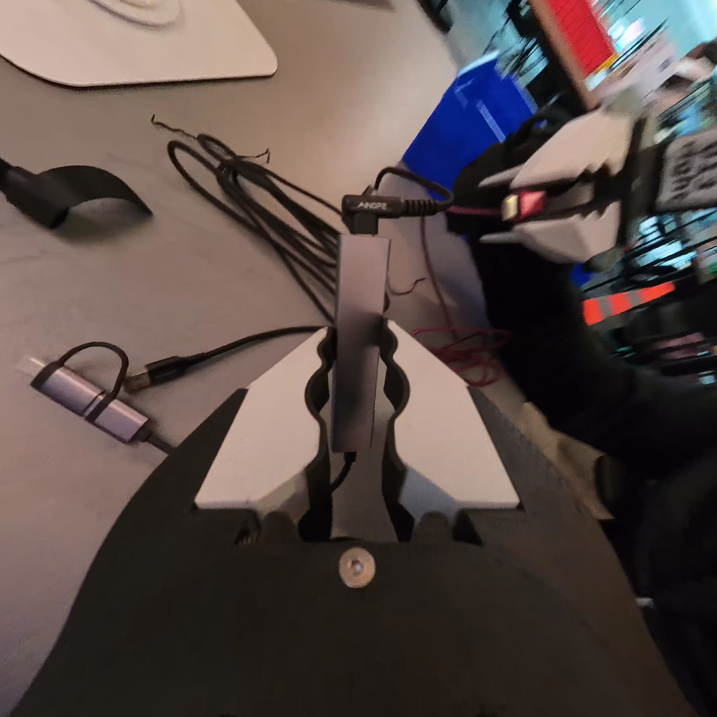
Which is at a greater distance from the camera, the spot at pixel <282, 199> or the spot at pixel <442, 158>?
the spot at pixel <442, 158>
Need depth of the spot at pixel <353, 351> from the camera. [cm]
approx. 13.6 centimeters
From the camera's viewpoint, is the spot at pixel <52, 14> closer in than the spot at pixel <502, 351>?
yes
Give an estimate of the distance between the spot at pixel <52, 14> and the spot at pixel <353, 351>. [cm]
approx. 30.2 centimeters
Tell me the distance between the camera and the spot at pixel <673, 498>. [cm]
approx. 29.1 centimeters
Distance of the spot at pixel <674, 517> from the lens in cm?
approx. 27.9 centimeters
